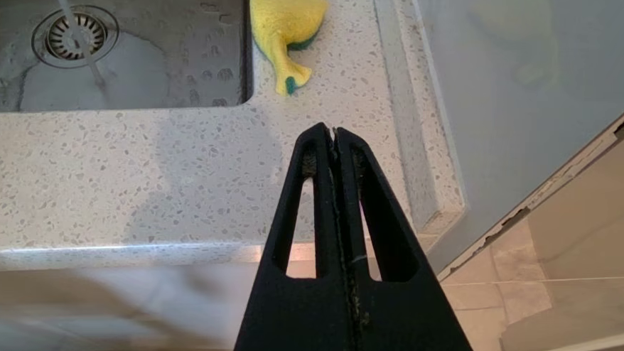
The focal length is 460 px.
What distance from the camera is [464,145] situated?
253 mm

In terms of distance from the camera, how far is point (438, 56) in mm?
278

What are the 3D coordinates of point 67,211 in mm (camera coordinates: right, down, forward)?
(-161, 23, 292)

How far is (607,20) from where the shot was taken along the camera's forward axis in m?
0.15

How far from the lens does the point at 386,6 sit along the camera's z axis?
1.089 ft

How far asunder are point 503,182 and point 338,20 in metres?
0.20

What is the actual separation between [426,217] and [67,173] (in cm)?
23.6

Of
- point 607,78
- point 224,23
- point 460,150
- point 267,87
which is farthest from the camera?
point 224,23

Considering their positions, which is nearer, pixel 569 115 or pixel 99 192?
pixel 569 115

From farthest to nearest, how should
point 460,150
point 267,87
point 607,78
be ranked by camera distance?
1. point 267,87
2. point 460,150
3. point 607,78

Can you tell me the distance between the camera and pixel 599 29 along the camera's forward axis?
0.15 metres

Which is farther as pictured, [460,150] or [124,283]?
[124,283]

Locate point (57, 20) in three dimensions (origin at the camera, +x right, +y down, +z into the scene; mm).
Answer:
(-363, -221, 626)

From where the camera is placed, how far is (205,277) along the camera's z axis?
13.73 inches

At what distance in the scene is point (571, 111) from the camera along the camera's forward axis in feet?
0.56

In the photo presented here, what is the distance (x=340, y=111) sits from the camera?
317 mm

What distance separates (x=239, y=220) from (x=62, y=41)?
1.608ft

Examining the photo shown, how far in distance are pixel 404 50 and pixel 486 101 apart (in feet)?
0.27

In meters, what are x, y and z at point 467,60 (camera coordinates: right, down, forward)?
(0.082, -0.061, 0.244)

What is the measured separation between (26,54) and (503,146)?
24.75 inches

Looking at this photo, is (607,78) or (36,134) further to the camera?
(36,134)

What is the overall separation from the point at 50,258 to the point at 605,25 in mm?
320

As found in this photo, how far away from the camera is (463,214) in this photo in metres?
0.26
